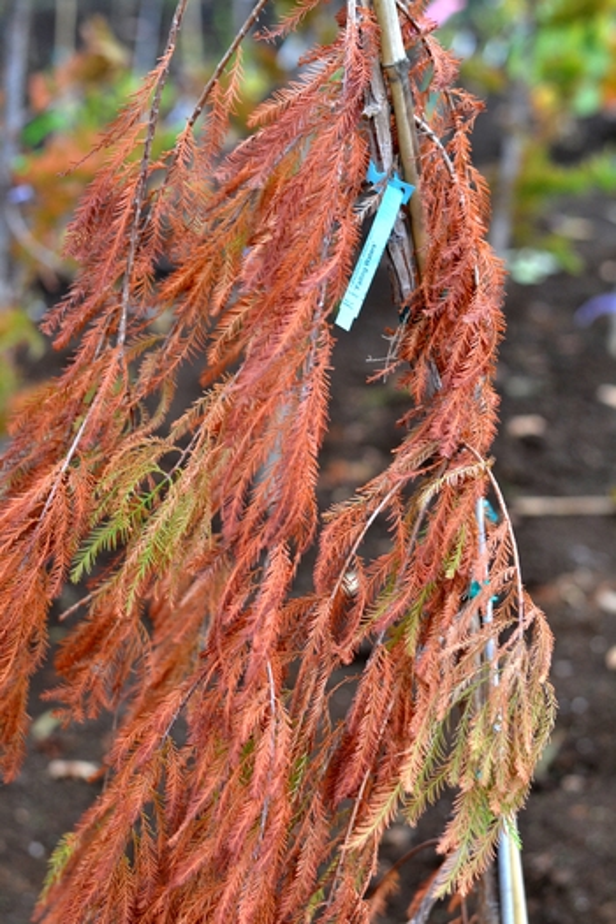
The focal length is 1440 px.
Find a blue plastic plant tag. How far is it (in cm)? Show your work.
Location: (372, 247)
Edge pixels: (344, 328), (396, 176)
Size in pixels = √((396 − 344)² + (328 − 176)²) = 161 px
Actual size ≈ 11.5 cm
Depth = focal length × actual size ÷ size in pixels = 1440 × 11.5 ÷ 161 = 102.9 cm
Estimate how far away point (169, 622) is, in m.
1.184
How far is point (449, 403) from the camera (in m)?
0.995
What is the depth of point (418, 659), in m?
0.995
